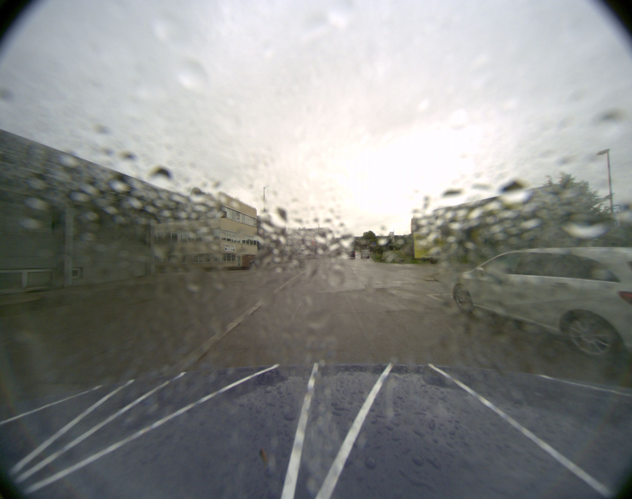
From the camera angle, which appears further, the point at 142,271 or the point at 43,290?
the point at 142,271

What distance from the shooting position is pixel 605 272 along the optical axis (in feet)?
10.1

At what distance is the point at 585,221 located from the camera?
39.9 ft

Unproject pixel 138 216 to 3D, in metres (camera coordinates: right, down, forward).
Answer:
(-12.29, -2.44, 15.28)

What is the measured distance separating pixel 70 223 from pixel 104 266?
292 cm

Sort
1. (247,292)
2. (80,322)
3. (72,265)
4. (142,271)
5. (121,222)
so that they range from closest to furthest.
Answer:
1. (80,322)
2. (247,292)
3. (72,265)
4. (121,222)
5. (142,271)

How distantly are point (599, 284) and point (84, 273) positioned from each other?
19.1 meters

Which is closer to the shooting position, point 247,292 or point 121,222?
point 247,292

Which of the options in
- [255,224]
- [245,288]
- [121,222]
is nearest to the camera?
[245,288]

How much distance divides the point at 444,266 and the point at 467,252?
15.3 meters

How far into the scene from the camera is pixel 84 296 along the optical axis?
9353mm

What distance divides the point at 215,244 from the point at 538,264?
30433 millimetres

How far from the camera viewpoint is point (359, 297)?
28.3 ft

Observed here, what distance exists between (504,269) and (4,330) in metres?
11.2

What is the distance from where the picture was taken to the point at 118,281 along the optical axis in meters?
13.9

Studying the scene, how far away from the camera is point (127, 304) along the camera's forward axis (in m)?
7.49

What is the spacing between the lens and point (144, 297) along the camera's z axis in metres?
8.64

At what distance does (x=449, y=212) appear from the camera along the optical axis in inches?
1480

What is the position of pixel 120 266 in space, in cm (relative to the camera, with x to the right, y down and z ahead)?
(-1246, 95, 1407)

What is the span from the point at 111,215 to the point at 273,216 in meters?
32.5

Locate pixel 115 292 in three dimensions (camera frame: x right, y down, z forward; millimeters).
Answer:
(-9336, 1882, 10253)

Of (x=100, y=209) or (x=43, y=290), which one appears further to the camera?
(x=100, y=209)

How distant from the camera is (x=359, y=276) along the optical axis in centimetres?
1603
